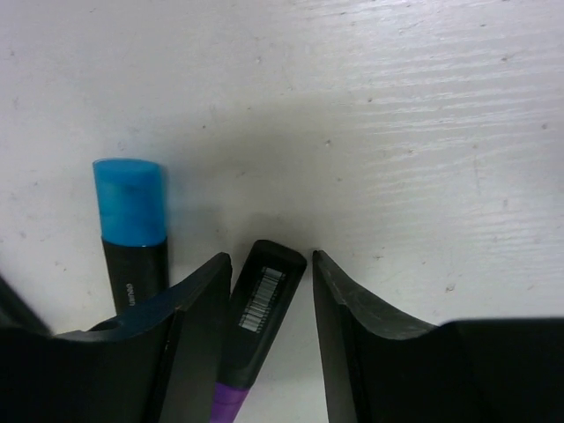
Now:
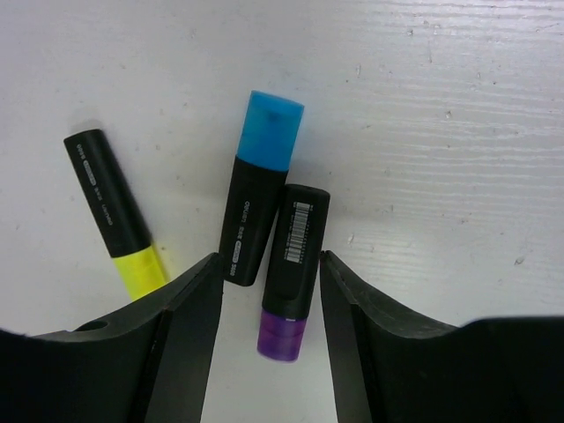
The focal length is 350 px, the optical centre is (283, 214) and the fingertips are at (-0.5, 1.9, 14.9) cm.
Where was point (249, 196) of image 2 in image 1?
[130, 278]
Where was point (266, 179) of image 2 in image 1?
[142, 257]
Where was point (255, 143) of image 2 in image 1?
[119, 221]
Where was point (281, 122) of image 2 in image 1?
[139, 193]
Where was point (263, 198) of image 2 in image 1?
[145, 277]
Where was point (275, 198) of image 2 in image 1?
[158, 275]
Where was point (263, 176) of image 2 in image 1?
[139, 255]
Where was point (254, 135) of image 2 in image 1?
[114, 213]
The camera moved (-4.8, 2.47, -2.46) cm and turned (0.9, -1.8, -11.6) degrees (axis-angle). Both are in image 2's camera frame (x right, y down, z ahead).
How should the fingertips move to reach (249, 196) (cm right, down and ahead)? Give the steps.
Same point in image 1: (130, 278)
Lens distortion: small
Without the rotation = (130, 278) rotated by (-0.9, 1.8, 11.6) degrees = (132, 252)
Disparity in x = 132 - 249 = -117 px
Pixels from centre = 132 - 283 = -151 px
Depth = (focal length * move right - pixels from centre * move ahead) / disparity = (350 * (-4.8) - (-151) * (-2.46)) / (-117) = (-1680 - 371.46) / (-117) = -2051.46 / (-117) = 17.5 cm
Right of the camera = (x - centre x) * depth / focal length = (249 - 283) * 17.5 / 350 = -1.7 cm
Down from the camera = (y - centre y) * depth / focal length = (196 - 214) * 17.5 / 350 = -0.9 cm
From the fingertips = (right, down, depth) - fingertips = (-1.7, -0.9, 17.5) - (-0.5, 1.9, 14.9) = (-1.2, -2.8, 2.6) cm
Would the fingertips close on that exact spot? no
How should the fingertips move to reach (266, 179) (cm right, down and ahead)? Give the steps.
Same point in image 1: (142, 257)
Lens distortion: small
Without the rotation = (142, 257) rotated by (-0.9, 1.8, 11.6) degrees = (148, 234)
Disparity in x = 148 - 266 = -118 px
Pixels from centre = 148 - 283 = -135 px
Depth = (focal length * move right - pixels from centre * move ahead) / disparity = (350 * (-4.8) - (-135) * (-2.46)) / (-118) = (-1680 - 332.1) / (-118) = -2012.1 / (-118) = 17.1 cm
Right of the camera = (x - centre x) * depth / focal length = (266 - 283) * 17.1 / 350 = -0.8 cm
Down from the camera = (y - centre y) * depth / focal length = (179 - 214) * 17.1 / 350 = -1.7 cm
From the fingertips = (right, down, depth) - fingertips = (-0.8, -1.7, 17.1) - (-0.5, 1.9, 14.9) = (-0.3, -3.6, 2.2) cm
Would the fingertips close on that exact spot? no
